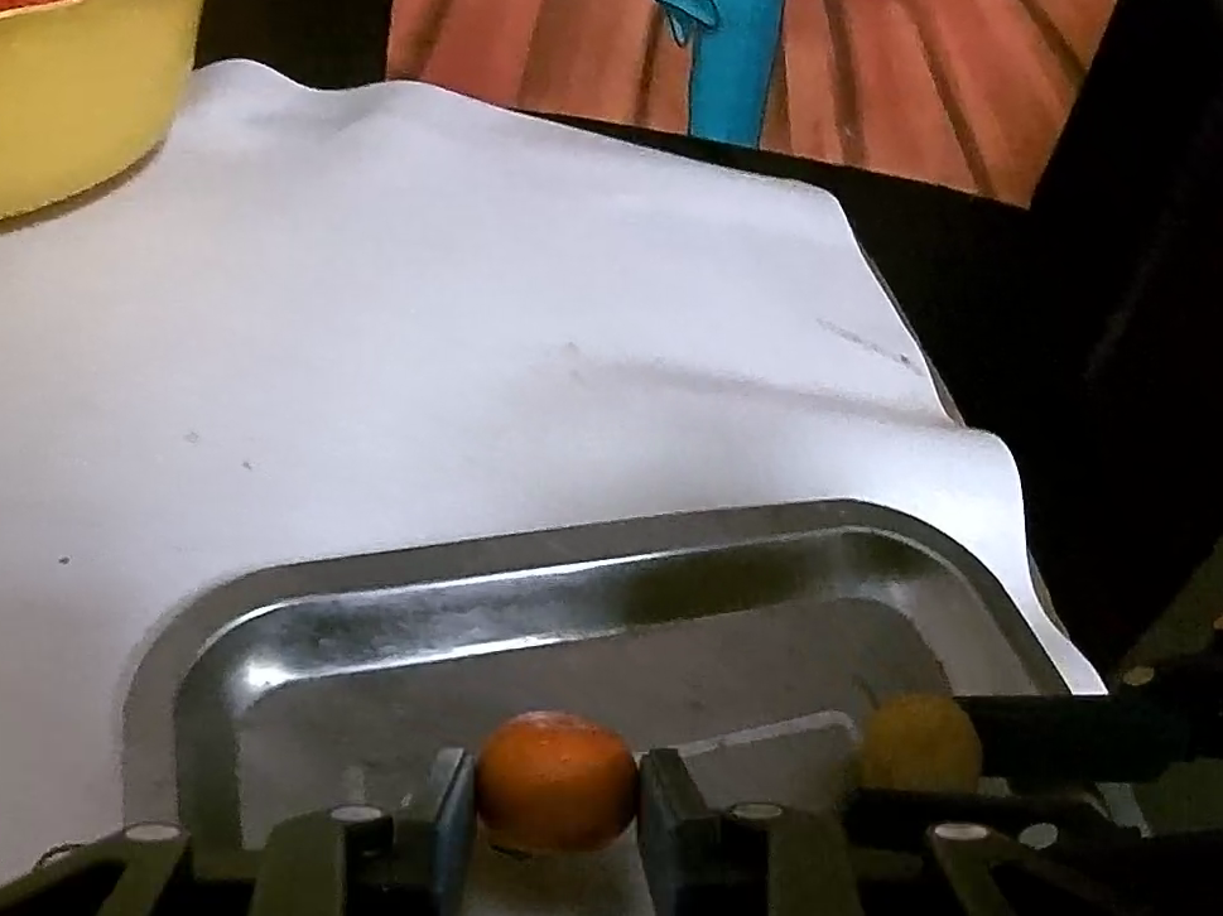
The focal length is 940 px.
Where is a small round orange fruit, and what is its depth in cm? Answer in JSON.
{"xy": [557, 779], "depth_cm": 14.7}
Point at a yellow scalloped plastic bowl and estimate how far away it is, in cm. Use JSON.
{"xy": [17, 112], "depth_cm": 25.2}
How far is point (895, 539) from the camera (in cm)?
22.4
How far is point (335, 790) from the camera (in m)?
0.17
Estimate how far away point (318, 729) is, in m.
0.18
